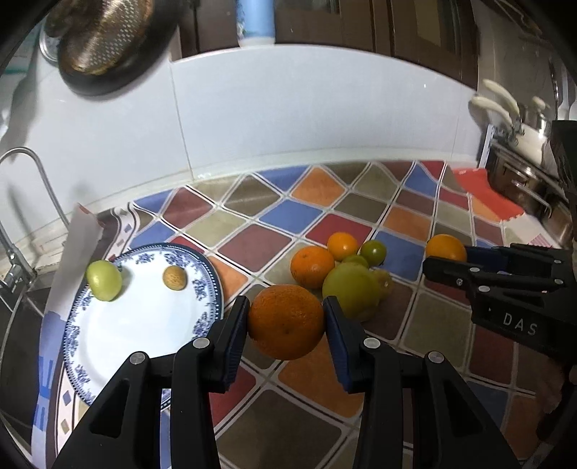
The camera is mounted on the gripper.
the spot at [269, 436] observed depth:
11.3 cm
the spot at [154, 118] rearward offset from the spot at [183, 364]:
19.5 cm
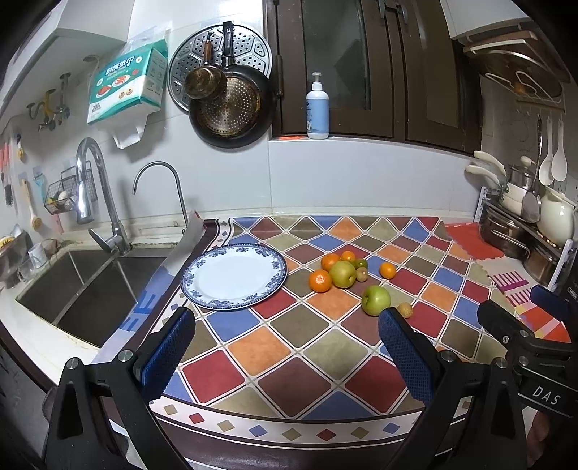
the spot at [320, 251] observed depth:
52.3 cm
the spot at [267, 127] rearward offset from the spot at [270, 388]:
26.7 cm
